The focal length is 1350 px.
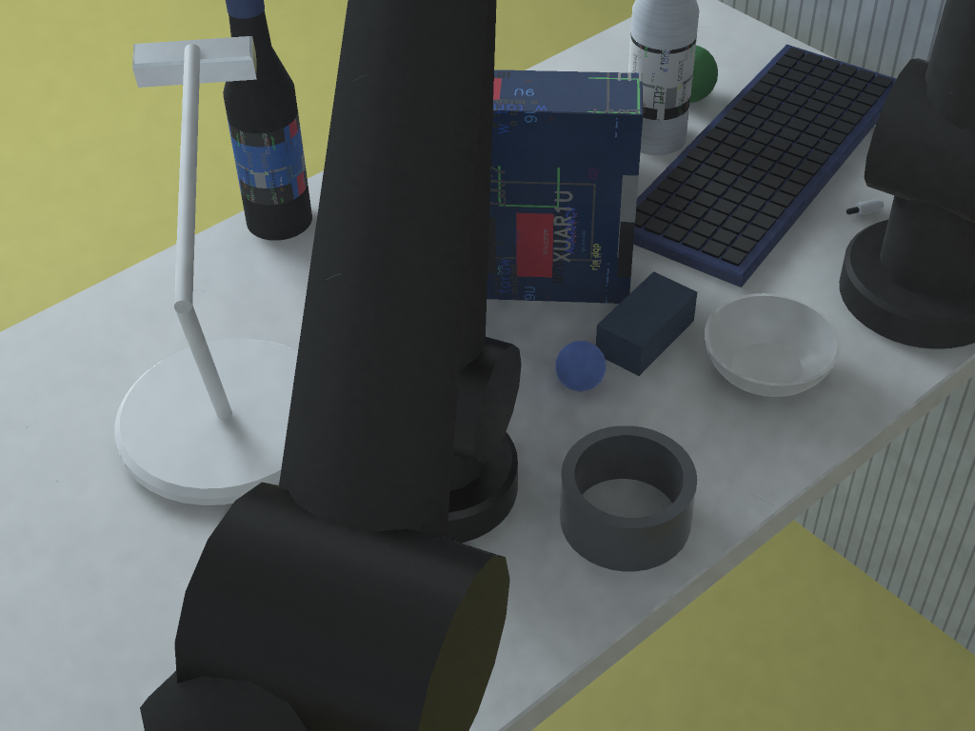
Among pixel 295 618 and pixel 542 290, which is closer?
pixel 295 618

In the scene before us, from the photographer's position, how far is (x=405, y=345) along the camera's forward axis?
0.506m

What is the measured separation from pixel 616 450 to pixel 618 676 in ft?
2.737

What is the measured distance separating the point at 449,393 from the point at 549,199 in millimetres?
576

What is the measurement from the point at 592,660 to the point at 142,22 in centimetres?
237.6

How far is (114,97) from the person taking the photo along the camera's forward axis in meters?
2.717

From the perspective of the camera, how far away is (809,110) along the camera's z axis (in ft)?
4.307

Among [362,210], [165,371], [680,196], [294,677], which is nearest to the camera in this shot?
[294,677]

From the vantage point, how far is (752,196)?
3.998 ft

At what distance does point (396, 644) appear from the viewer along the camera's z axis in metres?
0.437

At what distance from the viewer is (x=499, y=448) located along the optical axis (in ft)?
3.225

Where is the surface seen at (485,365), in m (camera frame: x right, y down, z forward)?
(-0.002, 0.000, 0.882)

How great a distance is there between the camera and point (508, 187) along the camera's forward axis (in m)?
1.066

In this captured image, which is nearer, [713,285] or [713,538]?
[713,538]

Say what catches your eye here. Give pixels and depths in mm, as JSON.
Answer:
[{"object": "block", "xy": [646, 323], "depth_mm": 1080}, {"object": "bottle", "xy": [267, 134], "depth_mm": 1134}]

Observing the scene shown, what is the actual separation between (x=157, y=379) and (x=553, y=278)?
0.332 m

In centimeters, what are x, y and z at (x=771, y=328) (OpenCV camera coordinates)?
(23.1, -3.0, 110.2)

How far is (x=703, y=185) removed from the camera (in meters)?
1.232
